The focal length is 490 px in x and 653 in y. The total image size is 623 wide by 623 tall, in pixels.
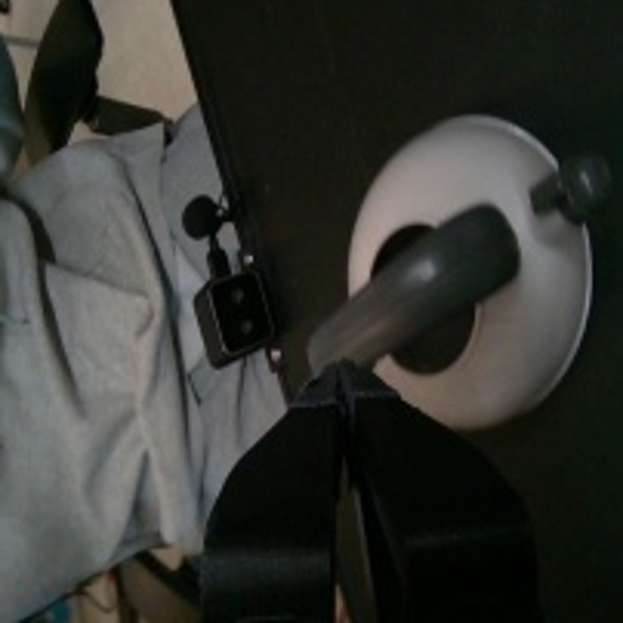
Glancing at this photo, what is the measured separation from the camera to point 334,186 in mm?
311

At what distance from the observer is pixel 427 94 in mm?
266

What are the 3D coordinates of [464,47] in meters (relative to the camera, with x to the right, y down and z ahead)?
(0.079, -0.102, 0.250)

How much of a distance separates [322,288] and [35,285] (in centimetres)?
30.9

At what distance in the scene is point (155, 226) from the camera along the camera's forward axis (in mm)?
495

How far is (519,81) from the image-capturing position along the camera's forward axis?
0.774ft

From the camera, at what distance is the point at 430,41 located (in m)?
0.26

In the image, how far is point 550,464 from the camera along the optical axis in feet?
0.80

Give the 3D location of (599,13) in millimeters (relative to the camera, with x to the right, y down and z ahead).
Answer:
(128, -99, 213)

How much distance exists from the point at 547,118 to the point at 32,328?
452 millimetres

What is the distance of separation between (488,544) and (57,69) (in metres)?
0.60

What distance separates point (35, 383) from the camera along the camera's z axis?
1.515 ft

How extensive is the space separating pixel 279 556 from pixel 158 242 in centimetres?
45.5

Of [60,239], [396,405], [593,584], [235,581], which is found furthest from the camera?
[60,239]

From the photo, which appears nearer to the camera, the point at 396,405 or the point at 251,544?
the point at 251,544

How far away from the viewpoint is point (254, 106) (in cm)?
34.4

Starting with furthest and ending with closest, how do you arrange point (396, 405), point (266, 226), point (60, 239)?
point (60, 239) > point (266, 226) > point (396, 405)

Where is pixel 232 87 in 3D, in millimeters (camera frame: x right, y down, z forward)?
(-57, -121, 353)

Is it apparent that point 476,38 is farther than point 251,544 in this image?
Yes

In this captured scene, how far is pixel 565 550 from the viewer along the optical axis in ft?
0.80

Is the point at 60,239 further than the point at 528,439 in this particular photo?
Yes

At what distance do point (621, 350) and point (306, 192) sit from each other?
194 millimetres

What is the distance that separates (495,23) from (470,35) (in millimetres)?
13
